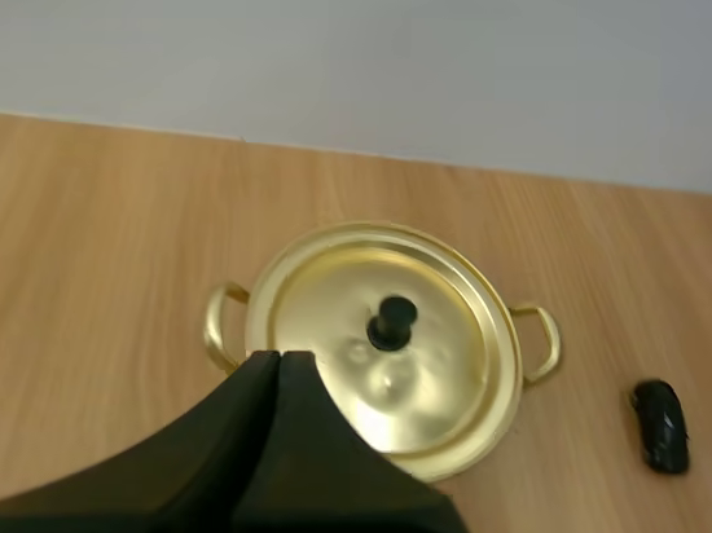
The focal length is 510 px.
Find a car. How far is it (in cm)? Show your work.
Pixel: (662, 424)
Edge pixels: (650, 379), (672, 473)
Apparent span = √((672 - 650)² + (473 - 379)²) = 97 px
True span ≈ 6.6 cm
Distance from the camera = focal length × true span / apparent span = 510 × 6.6 / 97 = 34.7 cm
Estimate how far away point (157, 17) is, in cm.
38.2
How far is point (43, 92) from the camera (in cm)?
43.7
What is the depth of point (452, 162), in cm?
51.7
